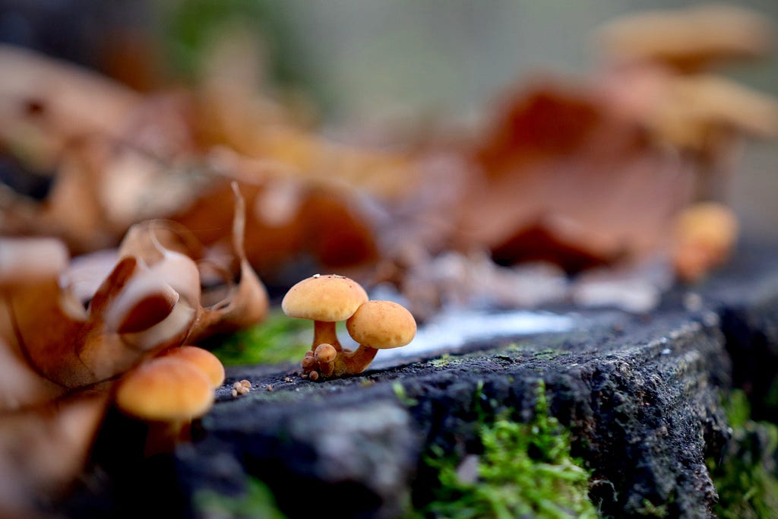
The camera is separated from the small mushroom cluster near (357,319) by 0.169 metres.
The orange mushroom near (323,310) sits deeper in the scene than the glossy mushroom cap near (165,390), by 0.028 metres.
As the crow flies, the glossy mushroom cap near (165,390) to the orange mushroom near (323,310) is 0.040 metres.
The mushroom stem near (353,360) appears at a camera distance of 0.177 metres.
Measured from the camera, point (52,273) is 0.157 metres away.
